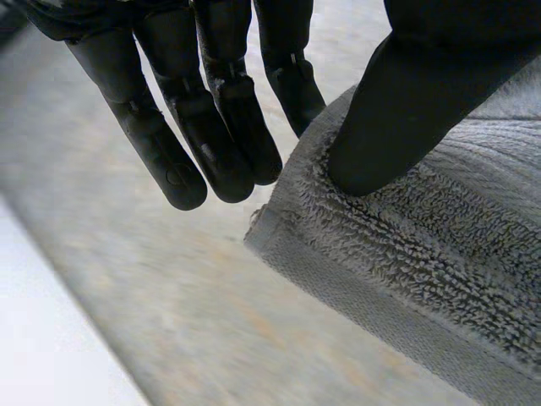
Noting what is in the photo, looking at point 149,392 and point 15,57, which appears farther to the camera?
point 15,57

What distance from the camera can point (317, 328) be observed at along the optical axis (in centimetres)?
52.1

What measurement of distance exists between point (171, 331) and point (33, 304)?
287 mm

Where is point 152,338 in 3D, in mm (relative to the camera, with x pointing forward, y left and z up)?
(596, 214, -240)

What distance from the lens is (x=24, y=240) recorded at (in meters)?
0.71

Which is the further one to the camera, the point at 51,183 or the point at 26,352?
the point at 51,183

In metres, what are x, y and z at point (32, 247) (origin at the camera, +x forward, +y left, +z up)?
(0.711, 0.516, -0.090)

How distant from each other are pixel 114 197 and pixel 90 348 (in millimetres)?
294

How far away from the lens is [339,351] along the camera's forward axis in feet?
1.65

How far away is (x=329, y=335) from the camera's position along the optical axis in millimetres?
514

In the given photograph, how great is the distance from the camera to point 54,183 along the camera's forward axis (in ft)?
2.42

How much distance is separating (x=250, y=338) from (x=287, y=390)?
0.10 meters

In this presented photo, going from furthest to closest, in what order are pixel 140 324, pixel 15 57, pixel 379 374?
pixel 15 57, pixel 140 324, pixel 379 374

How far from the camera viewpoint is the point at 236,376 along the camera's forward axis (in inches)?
21.05

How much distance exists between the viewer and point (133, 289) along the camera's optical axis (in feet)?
2.06

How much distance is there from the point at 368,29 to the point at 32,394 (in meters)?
0.84

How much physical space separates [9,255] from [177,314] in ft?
1.28

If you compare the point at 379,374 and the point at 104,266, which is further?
the point at 104,266

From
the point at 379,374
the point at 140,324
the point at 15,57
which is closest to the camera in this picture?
the point at 379,374

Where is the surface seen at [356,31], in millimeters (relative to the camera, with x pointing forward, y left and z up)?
(574, -148, 303)

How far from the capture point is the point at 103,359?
0.62m

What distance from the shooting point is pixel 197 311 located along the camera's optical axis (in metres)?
0.58

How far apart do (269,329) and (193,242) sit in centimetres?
20.8
